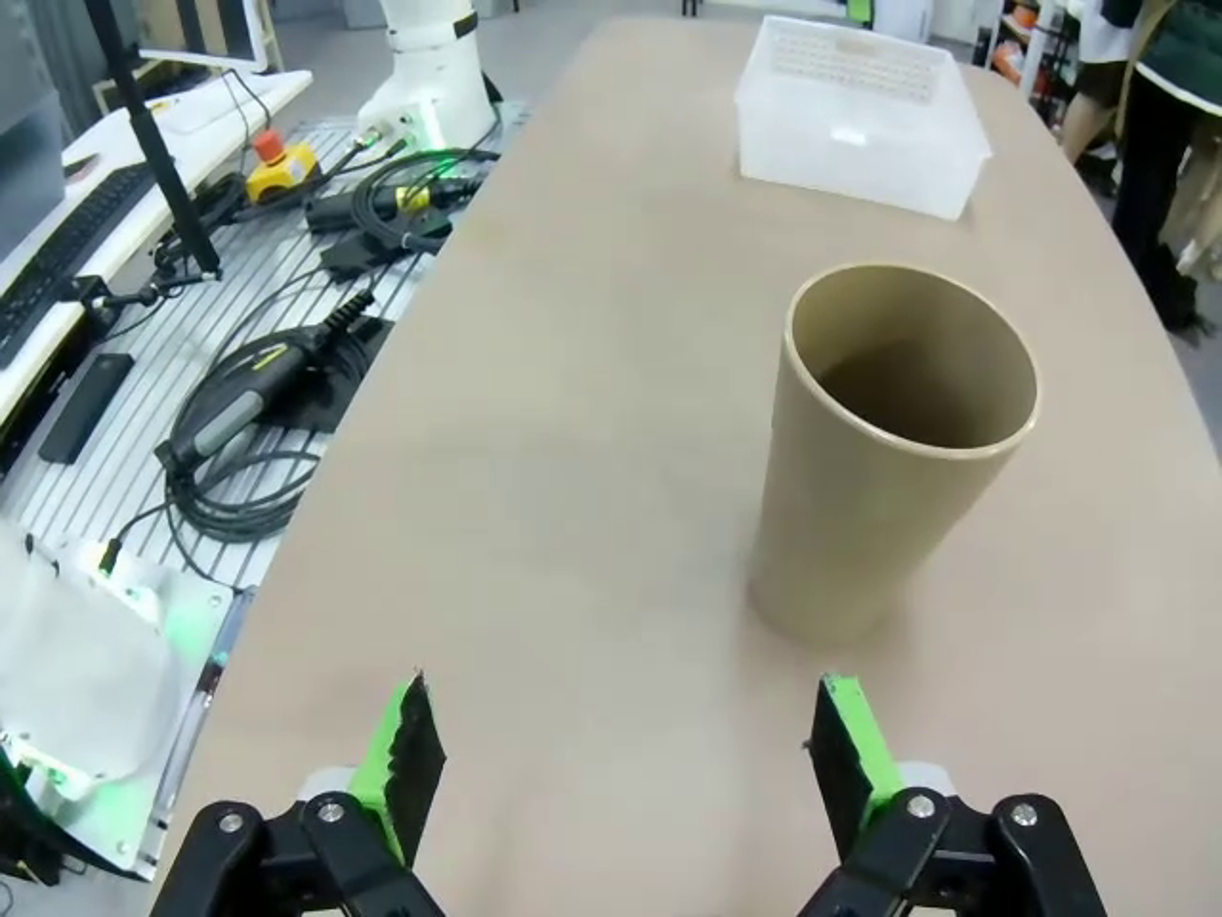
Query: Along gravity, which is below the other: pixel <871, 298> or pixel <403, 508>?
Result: pixel <403, 508>
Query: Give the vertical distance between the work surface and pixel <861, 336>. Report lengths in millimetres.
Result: approx. 128 millimetres
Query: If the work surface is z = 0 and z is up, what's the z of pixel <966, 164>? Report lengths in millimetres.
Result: approx. 51 millimetres
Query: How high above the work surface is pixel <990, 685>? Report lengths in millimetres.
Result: approx. 0 millimetres
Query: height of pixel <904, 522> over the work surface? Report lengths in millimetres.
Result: approx. 121 millimetres
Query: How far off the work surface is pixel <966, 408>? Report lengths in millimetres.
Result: approx. 119 millimetres
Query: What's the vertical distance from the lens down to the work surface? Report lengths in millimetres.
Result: approx. 299 millimetres
